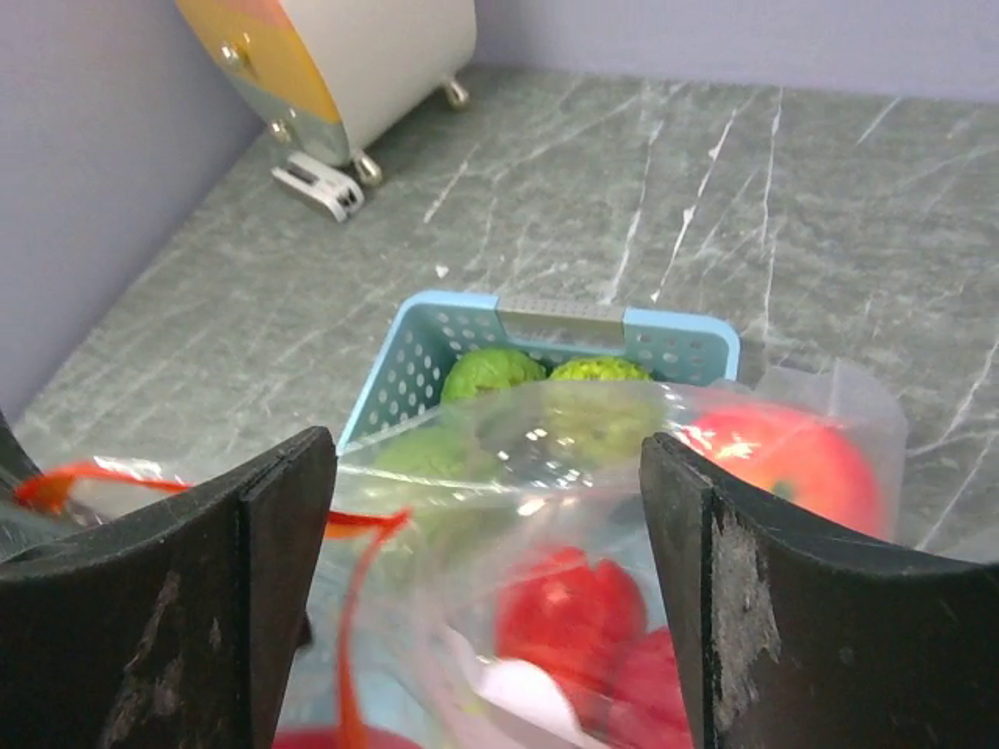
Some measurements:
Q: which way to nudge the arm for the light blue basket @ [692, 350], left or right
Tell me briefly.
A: Should be right.
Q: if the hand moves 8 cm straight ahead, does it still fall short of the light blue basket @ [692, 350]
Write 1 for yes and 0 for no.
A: 1
